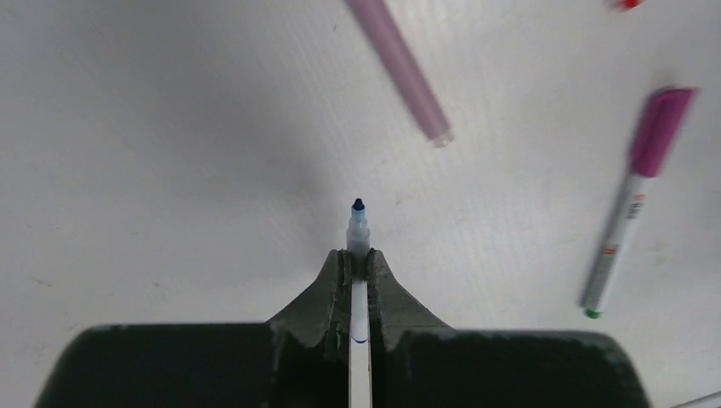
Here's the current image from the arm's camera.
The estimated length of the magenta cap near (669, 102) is 0.040 m.
